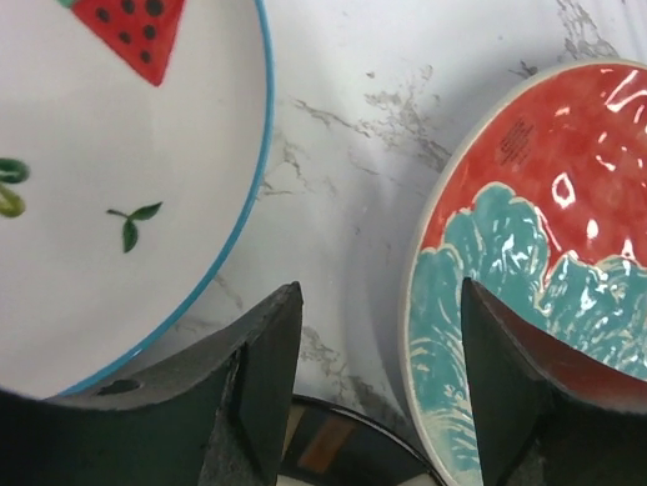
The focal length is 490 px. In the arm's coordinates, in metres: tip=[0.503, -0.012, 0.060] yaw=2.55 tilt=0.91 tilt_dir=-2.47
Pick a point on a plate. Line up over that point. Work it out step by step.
Plate: at (597, 204)
Spot straight below the gripper: (335, 275)
Offset right in the image: about 0.126 m
Offset up in the image: about 0.028 m
Image right, in the arm's axes = (cos(yaw), sin(yaw)) = (cos(2.55), sin(2.55)) = (-0.830, 0.558)
Image up, in the arm's axes = (-sin(yaw), cos(yaw)) = (-0.558, -0.830)
Move = offset right * image right + offset up * image up = 0.126 * (-0.830, 0.558) + 0.028 * (-0.558, -0.830) = (-0.120, 0.047) m
Target = tip + move = (0.503, -0.012) + (-0.120, 0.047) = (0.383, 0.035) m
Distance to move = sqrt((-0.120)^2 + 0.047^2) = 0.129 m
Already lined up (within 0.02 m)? 0.129 >= 0.02, so no
